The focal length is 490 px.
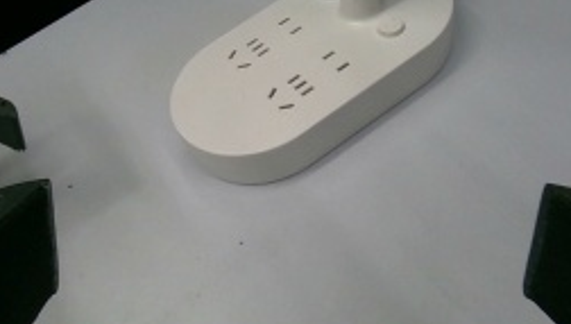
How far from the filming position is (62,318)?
10.04 inches

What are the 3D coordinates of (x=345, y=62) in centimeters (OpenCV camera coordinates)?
(3.2, -5.5, 27.4)

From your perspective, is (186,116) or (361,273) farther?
(186,116)

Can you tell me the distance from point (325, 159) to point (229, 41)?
3.80 inches

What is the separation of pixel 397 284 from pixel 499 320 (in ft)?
0.140

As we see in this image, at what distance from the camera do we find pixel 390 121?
0.283 m

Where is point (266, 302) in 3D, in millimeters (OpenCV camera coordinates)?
(-10, 68, 238)

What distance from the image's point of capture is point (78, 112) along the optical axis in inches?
13.68

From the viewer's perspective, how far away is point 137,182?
0.298m

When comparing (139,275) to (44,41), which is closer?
(139,275)

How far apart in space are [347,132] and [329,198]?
0.127 feet

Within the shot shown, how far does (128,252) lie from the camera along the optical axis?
0.888 feet

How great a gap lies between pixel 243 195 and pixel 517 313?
0.142 meters

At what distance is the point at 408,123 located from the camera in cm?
27.9

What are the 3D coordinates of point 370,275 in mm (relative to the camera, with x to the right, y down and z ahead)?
(39, 53, 235)

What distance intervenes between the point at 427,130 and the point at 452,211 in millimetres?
51

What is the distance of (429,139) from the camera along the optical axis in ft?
0.886

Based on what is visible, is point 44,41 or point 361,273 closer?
point 361,273

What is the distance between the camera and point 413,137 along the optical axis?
10.76 inches

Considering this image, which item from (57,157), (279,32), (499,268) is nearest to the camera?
(499,268)

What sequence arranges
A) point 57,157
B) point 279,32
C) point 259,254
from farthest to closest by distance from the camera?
point 57,157, point 279,32, point 259,254

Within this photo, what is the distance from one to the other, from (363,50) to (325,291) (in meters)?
0.131

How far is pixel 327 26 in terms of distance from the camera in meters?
0.293
